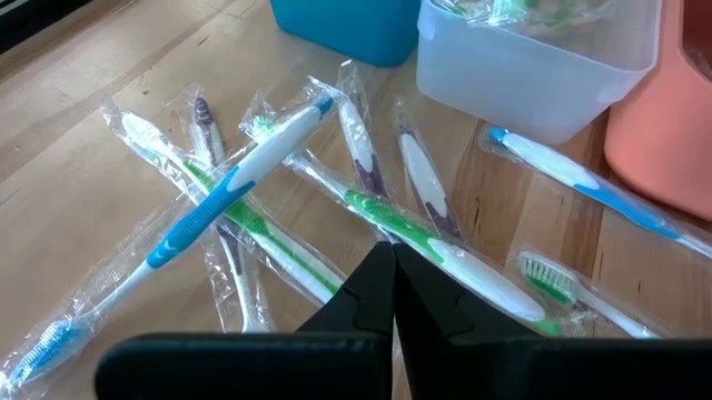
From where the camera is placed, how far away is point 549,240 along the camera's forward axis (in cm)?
19.7

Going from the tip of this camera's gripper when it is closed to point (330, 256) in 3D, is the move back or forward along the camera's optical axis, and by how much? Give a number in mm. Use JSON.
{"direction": "forward", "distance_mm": 74}

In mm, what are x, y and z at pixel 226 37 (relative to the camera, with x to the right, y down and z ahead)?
(-101, -127, 273)

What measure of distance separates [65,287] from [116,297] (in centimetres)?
3.4

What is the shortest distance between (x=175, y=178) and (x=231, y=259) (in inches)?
2.12

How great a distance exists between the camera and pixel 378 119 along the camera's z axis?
236mm

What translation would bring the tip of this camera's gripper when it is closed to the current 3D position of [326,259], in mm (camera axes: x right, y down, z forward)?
(-26, 9, 71)

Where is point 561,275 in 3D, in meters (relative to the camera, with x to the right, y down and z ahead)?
(0.099, 0.035, 0.174)

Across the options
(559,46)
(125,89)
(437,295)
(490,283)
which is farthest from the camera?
(125,89)

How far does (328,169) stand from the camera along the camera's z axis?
0.687ft

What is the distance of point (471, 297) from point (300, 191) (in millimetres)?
145

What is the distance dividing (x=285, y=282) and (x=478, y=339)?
0.426ft

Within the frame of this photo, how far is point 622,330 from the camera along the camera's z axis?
6.71 inches

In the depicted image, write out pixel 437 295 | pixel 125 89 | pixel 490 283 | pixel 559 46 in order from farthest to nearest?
1. pixel 125 89
2. pixel 559 46
3. pixel 490 283
4. pixel 437 295

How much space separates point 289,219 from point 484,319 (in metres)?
0.143

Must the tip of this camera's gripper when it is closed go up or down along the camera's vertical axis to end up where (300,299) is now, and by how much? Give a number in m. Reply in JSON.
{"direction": "down", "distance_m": 0.026}

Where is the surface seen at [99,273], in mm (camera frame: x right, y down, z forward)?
(-125, 34, 173)

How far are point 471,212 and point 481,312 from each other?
0.146 m

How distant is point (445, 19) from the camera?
0.194 metres

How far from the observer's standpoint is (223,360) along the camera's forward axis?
1.36 inches

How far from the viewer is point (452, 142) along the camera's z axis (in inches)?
9.04

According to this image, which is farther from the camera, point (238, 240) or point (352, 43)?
point (352, 43)

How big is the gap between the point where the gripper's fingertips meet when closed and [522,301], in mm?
88

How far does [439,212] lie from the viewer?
193 millimetres

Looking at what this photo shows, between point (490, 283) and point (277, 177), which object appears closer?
point (490, 283)

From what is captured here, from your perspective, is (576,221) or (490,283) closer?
(490,283)

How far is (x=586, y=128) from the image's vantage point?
0.796 ft
